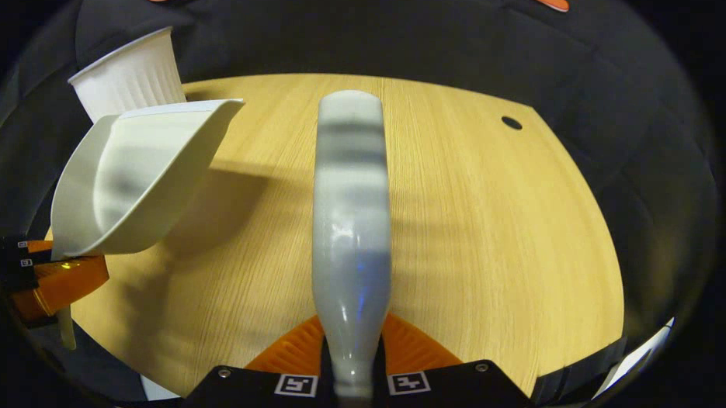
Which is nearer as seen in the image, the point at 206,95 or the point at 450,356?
the point at 450,356

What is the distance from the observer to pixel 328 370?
0.267 ft

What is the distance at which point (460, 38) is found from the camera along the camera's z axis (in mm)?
355

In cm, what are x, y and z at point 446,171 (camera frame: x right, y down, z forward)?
(9.0, -4.1, 26.4)

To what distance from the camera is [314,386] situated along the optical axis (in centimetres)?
6.6

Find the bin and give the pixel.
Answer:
(129, 81)

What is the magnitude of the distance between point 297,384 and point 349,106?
0.140 metres

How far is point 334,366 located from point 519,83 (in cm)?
60.1

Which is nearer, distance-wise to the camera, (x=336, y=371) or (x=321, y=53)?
(x=336, y=371)

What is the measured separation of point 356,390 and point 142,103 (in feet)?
1.304

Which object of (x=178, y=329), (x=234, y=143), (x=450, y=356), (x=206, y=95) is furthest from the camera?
(x=206, y=95)

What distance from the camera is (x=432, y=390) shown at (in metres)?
0.062

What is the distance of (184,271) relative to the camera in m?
0.167

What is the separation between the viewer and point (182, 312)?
0.144 m

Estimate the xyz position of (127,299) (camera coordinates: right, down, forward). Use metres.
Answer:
(-0.208, 0.095, 0.137)

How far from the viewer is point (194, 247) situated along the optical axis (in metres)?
0.182

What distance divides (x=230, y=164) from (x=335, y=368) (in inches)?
9.45

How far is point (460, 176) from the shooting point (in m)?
0.261

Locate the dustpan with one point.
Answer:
[133,178]
